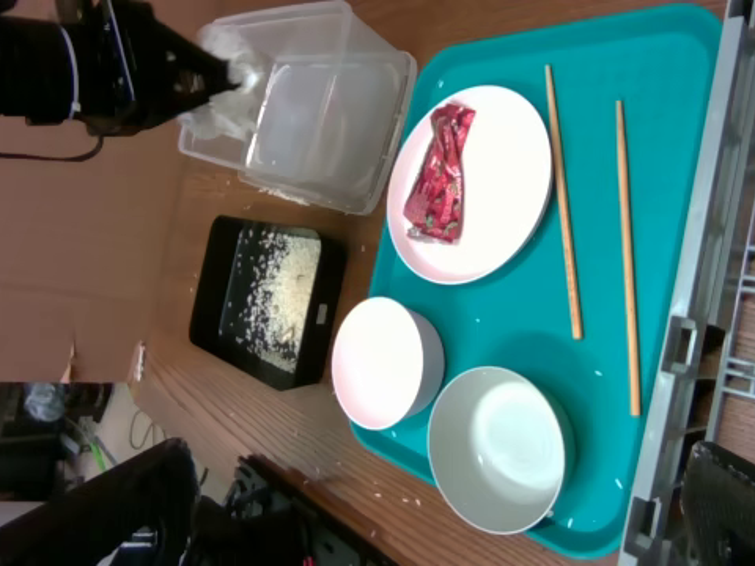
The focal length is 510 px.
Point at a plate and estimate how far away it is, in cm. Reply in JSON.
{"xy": [507, 150], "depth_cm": 45.6}
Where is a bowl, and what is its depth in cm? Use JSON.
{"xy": [499, 430], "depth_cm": 41.9}
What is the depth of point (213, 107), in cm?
41.3
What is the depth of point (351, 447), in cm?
53.6
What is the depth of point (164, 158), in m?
0.90
